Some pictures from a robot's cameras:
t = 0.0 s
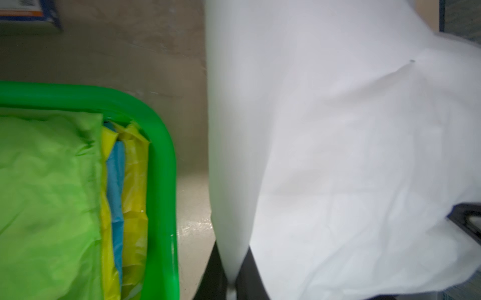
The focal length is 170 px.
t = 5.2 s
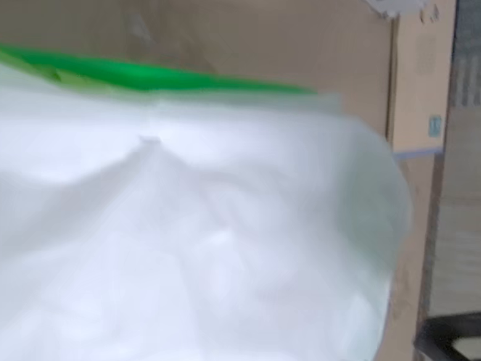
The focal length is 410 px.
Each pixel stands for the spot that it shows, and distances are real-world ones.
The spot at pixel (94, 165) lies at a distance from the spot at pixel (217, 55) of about 9.7 inches.
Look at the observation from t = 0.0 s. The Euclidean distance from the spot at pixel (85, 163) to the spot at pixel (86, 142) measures 0.7 inches.
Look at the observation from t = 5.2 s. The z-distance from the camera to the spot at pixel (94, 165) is 5.8 inches.
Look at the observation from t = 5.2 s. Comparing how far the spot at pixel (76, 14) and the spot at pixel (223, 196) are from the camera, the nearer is the spot at pixel (223, 196).
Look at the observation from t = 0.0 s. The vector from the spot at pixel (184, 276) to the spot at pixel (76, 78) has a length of 12.3 inches.
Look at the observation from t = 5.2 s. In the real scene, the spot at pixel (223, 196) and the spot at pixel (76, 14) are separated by 6.5 inches, point to point.
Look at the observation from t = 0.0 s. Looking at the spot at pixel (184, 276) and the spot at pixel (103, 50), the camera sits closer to the spot at pixel (103, 50).
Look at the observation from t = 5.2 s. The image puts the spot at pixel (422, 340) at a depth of 9.1 inches.
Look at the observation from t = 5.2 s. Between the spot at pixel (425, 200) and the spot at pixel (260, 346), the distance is 22.0 inches.
